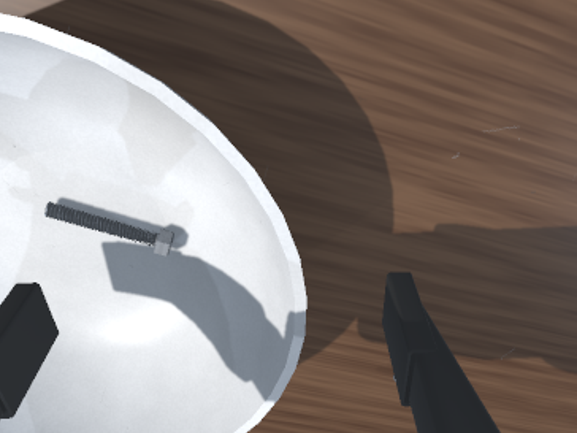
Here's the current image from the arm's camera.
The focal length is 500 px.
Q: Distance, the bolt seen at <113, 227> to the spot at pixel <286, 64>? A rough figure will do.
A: 71 mm
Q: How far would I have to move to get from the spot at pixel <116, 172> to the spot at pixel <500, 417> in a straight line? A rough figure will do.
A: 192 mm
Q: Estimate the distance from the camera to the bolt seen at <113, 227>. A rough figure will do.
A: 154 mm
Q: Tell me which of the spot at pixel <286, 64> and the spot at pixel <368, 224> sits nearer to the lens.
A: The spot at pixel <286, 64>
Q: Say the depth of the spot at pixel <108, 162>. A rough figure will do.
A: 151 mm
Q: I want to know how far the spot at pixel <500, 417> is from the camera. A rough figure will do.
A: 216 mm
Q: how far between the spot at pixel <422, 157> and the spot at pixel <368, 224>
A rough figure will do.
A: 28 mm
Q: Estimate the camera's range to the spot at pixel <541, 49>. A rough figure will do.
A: 143 mm
